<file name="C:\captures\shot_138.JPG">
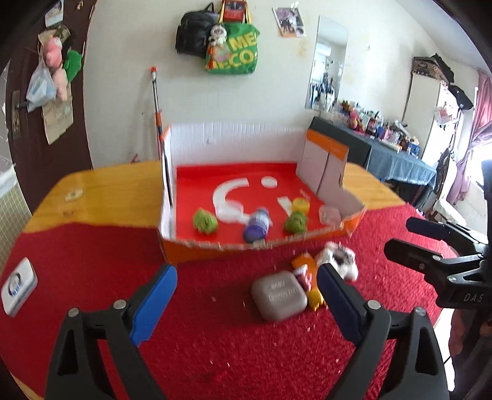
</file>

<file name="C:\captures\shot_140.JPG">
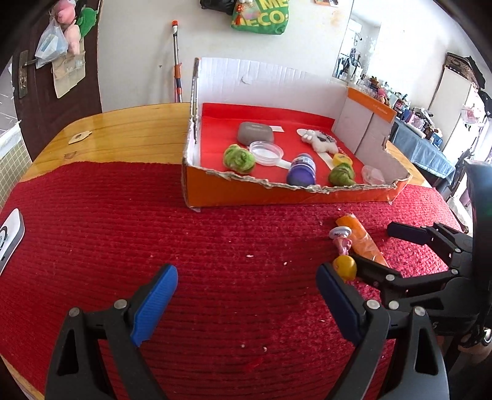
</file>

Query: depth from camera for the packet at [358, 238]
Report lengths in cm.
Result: 15.1
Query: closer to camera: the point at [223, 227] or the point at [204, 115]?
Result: point at [223, 227]
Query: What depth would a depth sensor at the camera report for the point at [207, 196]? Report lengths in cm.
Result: 14.5
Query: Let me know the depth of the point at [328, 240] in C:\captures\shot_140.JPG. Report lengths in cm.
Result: 15.6
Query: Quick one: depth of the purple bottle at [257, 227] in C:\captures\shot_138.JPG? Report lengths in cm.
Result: 21.2
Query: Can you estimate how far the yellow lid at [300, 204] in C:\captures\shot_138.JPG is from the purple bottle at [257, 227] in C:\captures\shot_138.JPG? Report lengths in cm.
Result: 10.8
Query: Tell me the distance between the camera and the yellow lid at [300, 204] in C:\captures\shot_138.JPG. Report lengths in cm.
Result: 28.6
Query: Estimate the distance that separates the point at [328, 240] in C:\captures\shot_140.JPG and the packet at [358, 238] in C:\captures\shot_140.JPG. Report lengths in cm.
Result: 3.1
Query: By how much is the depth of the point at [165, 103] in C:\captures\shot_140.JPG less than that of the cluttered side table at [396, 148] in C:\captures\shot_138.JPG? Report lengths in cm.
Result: 59.9
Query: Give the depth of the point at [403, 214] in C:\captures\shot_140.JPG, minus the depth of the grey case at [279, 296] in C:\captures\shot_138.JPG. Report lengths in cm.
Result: 4.1
